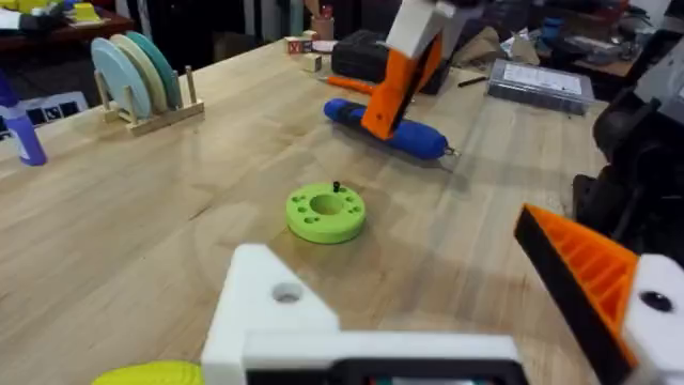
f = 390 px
The spot at (243, 297) sits 15 cm from the camera.
Measured from the camera, the farther of the spot at (154, 150) and the spot at (206, 333) is the spot at (154, 150).
The range from the camera to the spot at (537, 304) is 37 cm.
